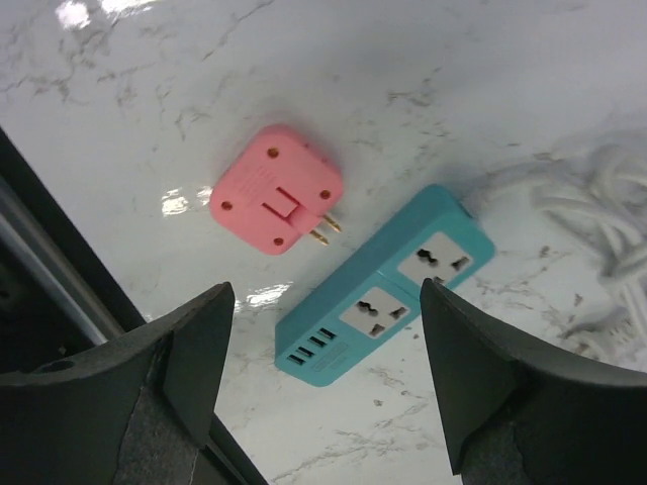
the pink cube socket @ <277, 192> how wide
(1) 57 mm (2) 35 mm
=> 1
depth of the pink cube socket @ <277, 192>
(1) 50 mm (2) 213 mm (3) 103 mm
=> 2
